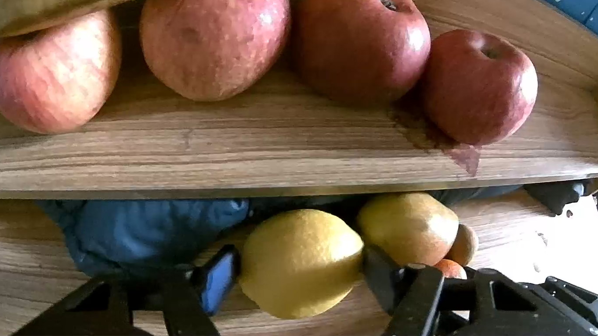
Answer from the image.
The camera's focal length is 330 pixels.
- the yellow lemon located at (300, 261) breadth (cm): 5.2
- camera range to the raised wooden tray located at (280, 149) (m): 0.142
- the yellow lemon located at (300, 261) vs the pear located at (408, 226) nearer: yellow lemon
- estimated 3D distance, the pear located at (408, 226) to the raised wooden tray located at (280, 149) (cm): 7.6
